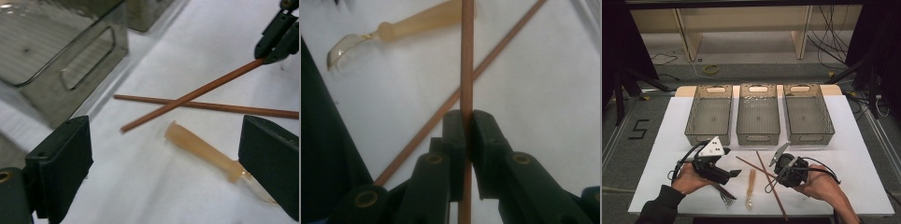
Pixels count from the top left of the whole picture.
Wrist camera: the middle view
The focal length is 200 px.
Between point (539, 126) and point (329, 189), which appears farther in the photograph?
point (329, 189)

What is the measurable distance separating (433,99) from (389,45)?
59 mm

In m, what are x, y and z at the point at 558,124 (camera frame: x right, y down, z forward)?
(0.091, 0.011, 0.172)

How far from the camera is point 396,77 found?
170 mm

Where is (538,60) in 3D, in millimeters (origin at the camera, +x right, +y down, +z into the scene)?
(74, -44, 173)

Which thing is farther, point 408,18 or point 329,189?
point 329,189

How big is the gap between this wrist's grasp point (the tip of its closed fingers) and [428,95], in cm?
6.6

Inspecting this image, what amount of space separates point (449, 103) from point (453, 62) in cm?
3.5

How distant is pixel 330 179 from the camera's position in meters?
0.19

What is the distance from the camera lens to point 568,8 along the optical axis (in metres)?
0.18

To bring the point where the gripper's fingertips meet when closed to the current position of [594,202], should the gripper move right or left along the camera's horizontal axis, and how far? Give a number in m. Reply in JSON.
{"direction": "right", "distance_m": 0.028}

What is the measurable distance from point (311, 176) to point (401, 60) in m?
0.14

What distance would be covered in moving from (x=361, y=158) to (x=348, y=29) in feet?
0.36

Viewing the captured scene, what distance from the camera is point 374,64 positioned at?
0.557 ft

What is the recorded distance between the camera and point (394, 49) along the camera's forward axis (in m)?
0.17

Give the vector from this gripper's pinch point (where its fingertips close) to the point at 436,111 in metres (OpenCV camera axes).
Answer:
(-0.020, -0.007, 0.057)

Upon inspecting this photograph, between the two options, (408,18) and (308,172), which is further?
(308,172)

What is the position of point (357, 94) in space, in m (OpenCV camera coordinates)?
(-0.078, -0.015, 0.169)

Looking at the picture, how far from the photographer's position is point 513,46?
0.17 m

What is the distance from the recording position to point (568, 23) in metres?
0.17

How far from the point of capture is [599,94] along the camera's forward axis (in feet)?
0.57

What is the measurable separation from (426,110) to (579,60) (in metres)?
0.14

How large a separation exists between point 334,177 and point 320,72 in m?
0.10

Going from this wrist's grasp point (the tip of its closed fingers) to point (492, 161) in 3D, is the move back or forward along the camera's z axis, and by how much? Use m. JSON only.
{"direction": "back", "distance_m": 0.045}

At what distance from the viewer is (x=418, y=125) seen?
0.554 feet
